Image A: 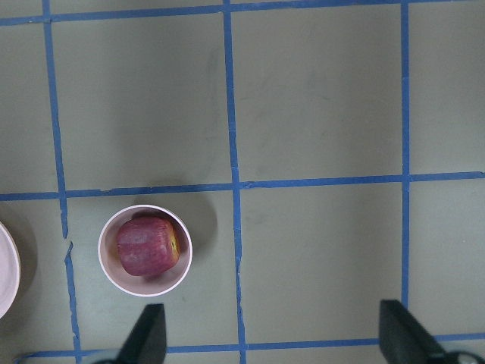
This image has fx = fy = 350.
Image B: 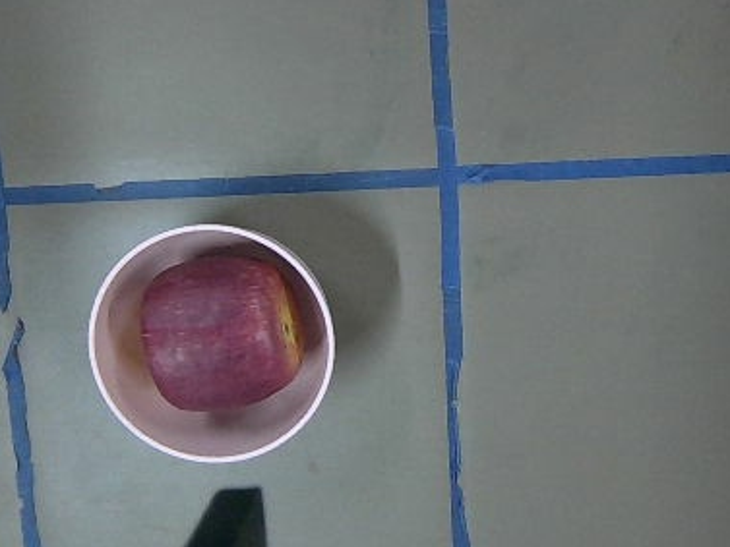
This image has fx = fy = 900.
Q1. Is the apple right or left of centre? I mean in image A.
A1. left

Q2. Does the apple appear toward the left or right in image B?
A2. left

